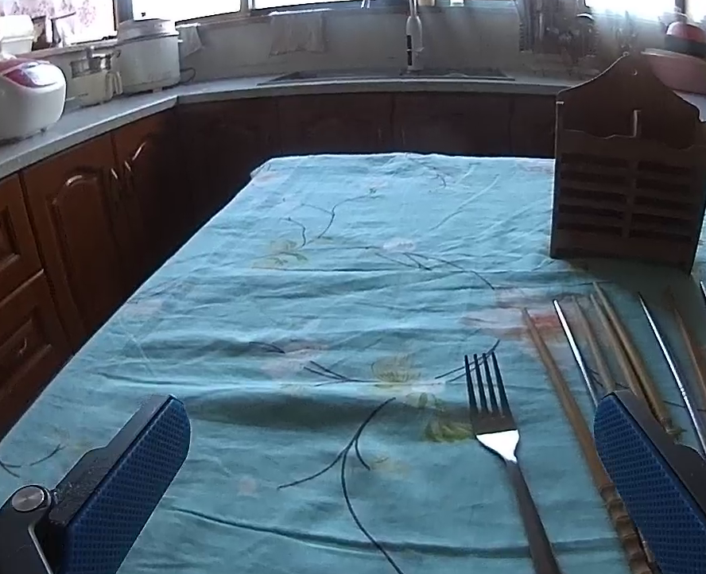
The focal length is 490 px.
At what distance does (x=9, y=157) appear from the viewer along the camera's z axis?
2.754 feet

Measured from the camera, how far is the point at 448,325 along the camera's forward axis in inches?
13.04

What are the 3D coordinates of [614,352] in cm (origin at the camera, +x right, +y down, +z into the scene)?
(16.9, 4.5, 28.6)

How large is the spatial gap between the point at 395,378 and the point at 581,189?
0.235m

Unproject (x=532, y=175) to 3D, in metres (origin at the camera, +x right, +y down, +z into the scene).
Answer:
(0.243, -0.151, 0.625)

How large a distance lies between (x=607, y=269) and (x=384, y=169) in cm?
36.5

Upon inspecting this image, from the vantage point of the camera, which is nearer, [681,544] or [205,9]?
[681,544]

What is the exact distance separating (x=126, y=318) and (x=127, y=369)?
6.4 cm

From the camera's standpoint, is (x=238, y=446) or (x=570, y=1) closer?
(x=238, y=446)

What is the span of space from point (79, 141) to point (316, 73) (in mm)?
988

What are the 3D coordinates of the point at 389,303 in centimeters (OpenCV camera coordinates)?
(2.7, 1.2, 36.2)

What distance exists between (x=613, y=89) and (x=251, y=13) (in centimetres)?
192.1

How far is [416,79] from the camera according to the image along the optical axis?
135.6 centimetres

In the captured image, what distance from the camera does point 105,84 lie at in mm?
1533

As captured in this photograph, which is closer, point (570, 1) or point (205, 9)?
point (570, 1)

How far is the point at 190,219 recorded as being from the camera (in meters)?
1.628

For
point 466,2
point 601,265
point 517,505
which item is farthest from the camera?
point 466,2

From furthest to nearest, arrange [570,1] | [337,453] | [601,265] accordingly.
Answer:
[570,1], [601,265], [337,453]

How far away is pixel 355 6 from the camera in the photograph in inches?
66.92

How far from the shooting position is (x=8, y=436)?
23.7 cm

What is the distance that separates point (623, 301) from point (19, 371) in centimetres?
109.6

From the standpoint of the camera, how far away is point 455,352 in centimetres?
30.5

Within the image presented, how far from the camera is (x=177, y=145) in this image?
1.493 meters
